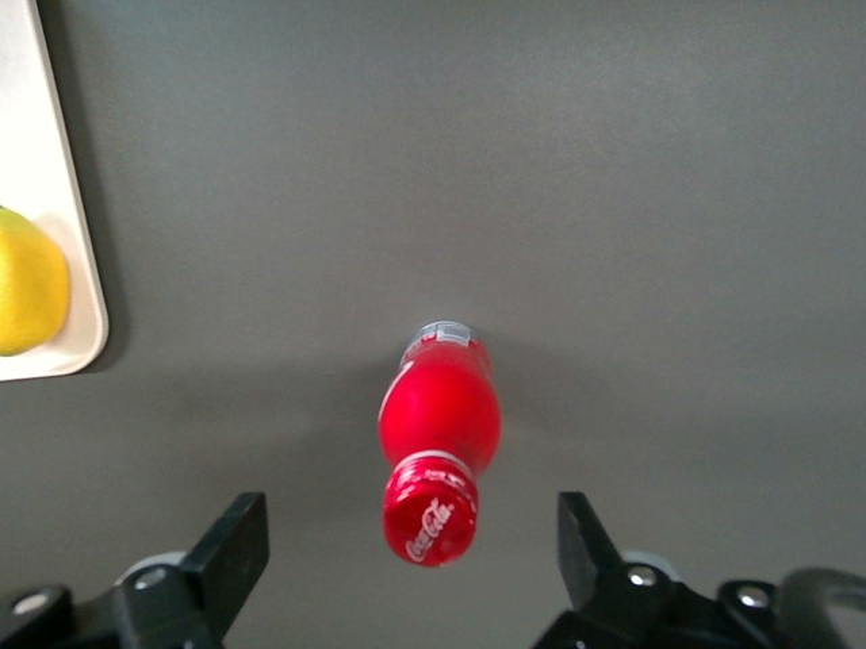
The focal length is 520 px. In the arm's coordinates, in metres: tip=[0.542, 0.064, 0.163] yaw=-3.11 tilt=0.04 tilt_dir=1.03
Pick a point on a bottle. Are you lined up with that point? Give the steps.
Bottle: at (440, 406)
Spot straight below the gripper: (406, 504)
Gap right in the picture ≈ 0.010 m
Gap up in the picture ≈ 0.018 m
Picture right, in the arm's axes = (cos(yaw), sin(yaw)) = (cos(-3.11), sin(-3.11)) = (-1.000, -0.032)
Picture up, in the arm's axes = (-sin(yaw), cos(yaw)) = (0.032, -1.000)
Move = gap right × picture right + gap up × picture up = 0.010 × (-1.000, -0.032) + 0.018 × (0.032, -1.000) = (-0.009, -0.018) m
Target = tip + move = (0.542, 0.064) + (-0.009, -0.018) = (0.533, 0.046) m
Distance to move = √((-0.009)² + (-0.018)²) = 0.02012 m
Lined up (within 0.02 m)? 0.02012 ≥ 0.02, so no
